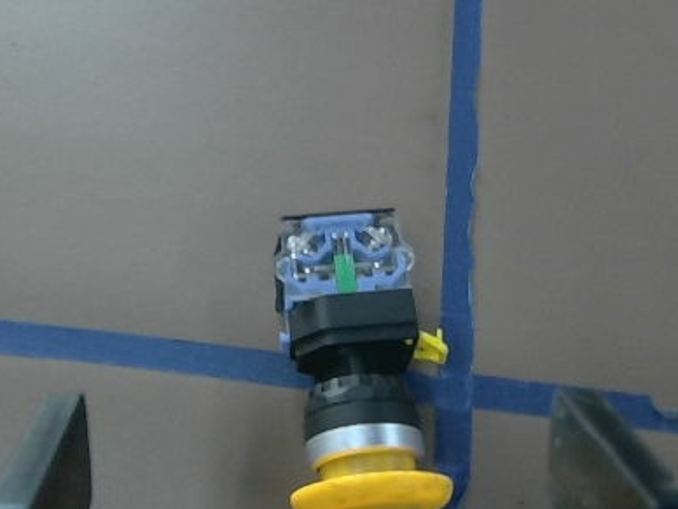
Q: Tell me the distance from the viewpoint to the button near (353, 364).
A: Around 20.7 cm
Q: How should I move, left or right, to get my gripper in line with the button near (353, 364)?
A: Right
